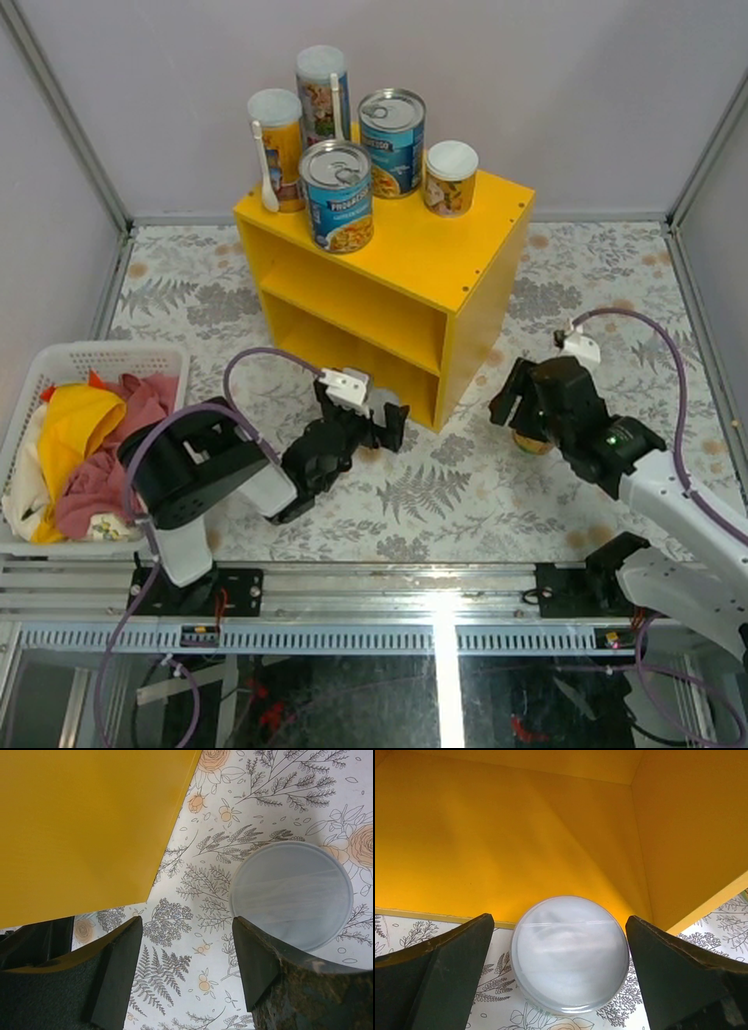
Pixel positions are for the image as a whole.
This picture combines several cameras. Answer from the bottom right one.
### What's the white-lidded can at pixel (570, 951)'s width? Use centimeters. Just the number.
6.6

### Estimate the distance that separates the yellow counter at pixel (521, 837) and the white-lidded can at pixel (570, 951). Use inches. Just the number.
6.2

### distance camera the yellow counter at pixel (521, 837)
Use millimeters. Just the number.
244

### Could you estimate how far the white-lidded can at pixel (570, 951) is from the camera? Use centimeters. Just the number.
12.5

